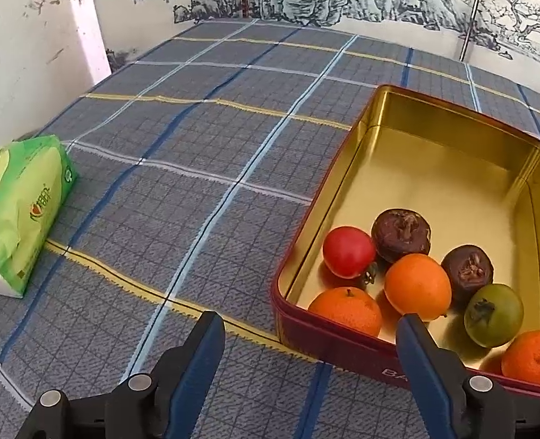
| 3D dist the point at (530, 109) to the point at (247, 182) | 444 mm |
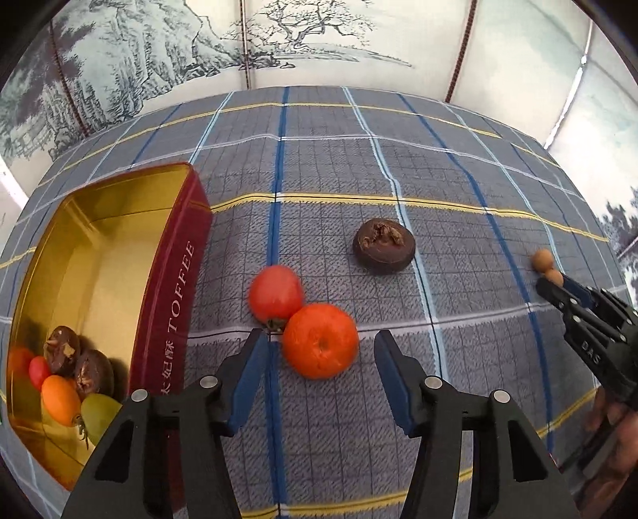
| 3D dist the point at (504, 310) to the point at (518, 279) | 42 mm |
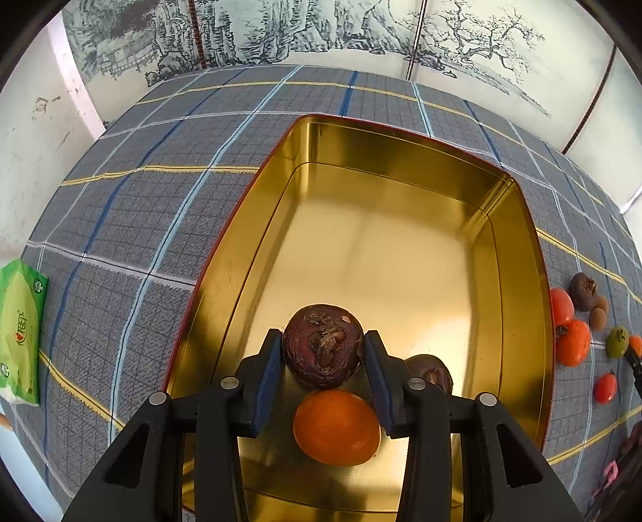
| 3D dist the point at (214, 398) to the point at (294, 355) | 47 mm |
